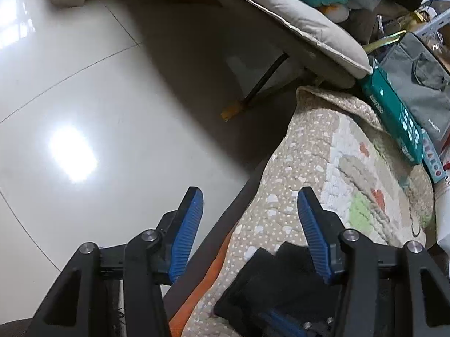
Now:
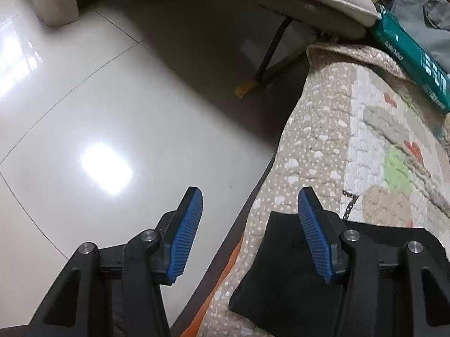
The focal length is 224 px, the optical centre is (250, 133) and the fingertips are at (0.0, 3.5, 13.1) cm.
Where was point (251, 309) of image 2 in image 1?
[234, 317]
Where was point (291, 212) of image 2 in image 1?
[268, 242]
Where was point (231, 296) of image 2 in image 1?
[214, 306]
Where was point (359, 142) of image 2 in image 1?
[332, 187]
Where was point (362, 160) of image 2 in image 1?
[332, 203]
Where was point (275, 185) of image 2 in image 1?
[256, 215]
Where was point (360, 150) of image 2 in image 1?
[331, 194]
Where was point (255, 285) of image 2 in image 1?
[236, 298]
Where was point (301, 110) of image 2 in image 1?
[284, 149]
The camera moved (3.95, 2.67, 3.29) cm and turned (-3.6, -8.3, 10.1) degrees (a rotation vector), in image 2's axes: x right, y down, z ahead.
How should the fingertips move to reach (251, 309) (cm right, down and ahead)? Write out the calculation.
Same point in image 1: (234, 317)
Lens distortion: too large to triangulate
Depth ≈ 15.4 cm
Right of the camera ≈ 0.0 cm
Down from the camera ≈ 15.7 cm
From the fingertips = (right, down, depth) - fingertips = (0.0, 15.7, 15.4) - (0.0, 3.5, 13.1) = (0.0, 12.2, 2.3) cm
Between the fingers? no
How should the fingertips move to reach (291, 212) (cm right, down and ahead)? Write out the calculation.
Same point in image 1: (268, 242)
Lens distortion: noticeable, but triangulation still works here
Without the rotation = (268, 242) rotated by (3.6, 8.3, -10.1) degrees = (318, 220)
Shift in x = 318 - 291 = 27 px
Pixels from centre = 318 - 250 = 68 px
Depth = (focal length · move right - pixels from centre · move ahead) / shift = (224 · 3.95 - 68 · 3.29) / 27 = (884.8 - 223.72) / 27 = 661.08 / 27 = 24.5 cm
Right of the camera ≈ 4.8 cm
Down from the camera ≈ 9.2 cm
From the fingertips = (right, down, depth) - fingertips = (4.8, 9.2, 24.5) - (0.0, 3.5, 13.1) = (4.8, 5.7, 11.4) cm
Between the fingers? no
